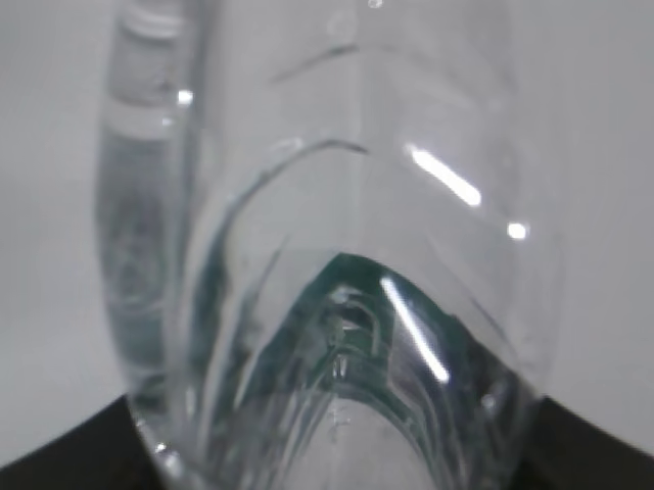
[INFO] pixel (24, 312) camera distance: 244 millimetres
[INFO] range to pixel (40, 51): 220 millimetres
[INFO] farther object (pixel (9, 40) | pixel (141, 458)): pixel (9, 40)
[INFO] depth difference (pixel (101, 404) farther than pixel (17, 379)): 71 millimetres
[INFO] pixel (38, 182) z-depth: 236 millimetres
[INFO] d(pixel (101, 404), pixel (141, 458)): 295 millimetres
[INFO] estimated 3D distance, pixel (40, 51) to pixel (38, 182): 59 millimetres
